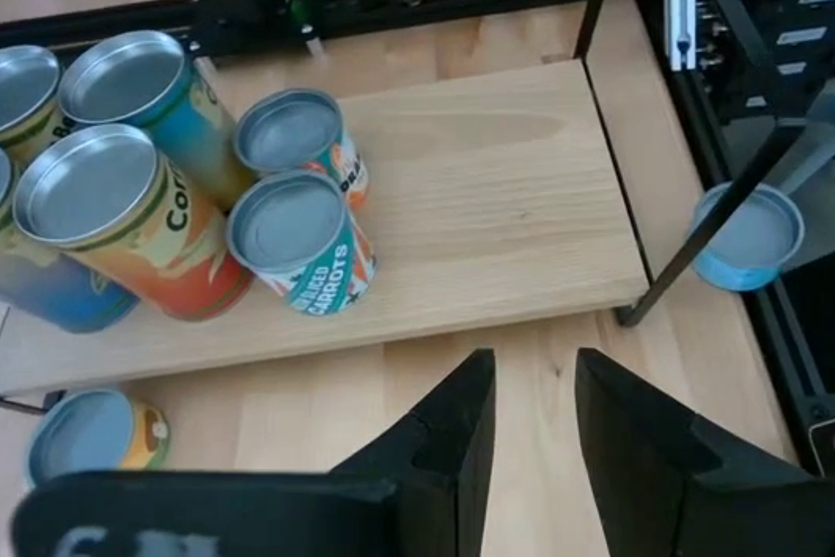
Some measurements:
Knock the grey-topped can at <297, 241> into the orange can at <109, 203>: which way does the orange can at <109, 203> go on camera, left or right?
Answer:
Left.
Going straight to the orange can at <109, 203> from the grey-topped can at <297, 241>, does the wrist move toward the image's right or left side?
Answer:
Left.
